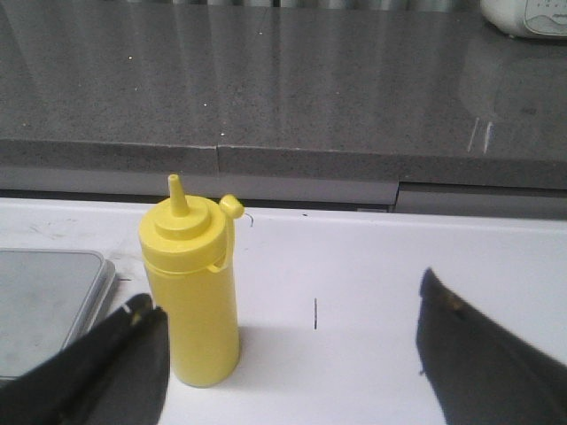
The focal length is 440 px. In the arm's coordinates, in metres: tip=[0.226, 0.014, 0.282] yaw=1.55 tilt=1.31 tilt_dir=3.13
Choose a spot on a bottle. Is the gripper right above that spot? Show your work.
Bottle: at (188, 230)
Going straight down, the gripper lands: below the image
Gap right in the image ≈ -0.066 m
Gap up in the image ≈ 0.143 m
Image right, in the arm's axes = (cos(yaw), sin(yaw)) = (cos(1.55), sin(1.55)) = (0.021, 1.000)
Image up, in the arm's axes = (-sin(yaw), cos(yaw)) = (-1.000, 0.021)
Move = gap right * image right + gap up * image up = -0.066 * (0.021, 1.000) + 0.143 * (-1.000, 0.021) = (-0.144, -0.063) m
Goal = tip + move = (0.226, 0.014) + (-0.144, -0.063) = (0.082, -0.049) m
Length of the move = sqrt((-0.144)^2 + (-0.063)^2) = 0.157 m
Lined up (within 0.02 m)? 0.157 >= 0.02, so no
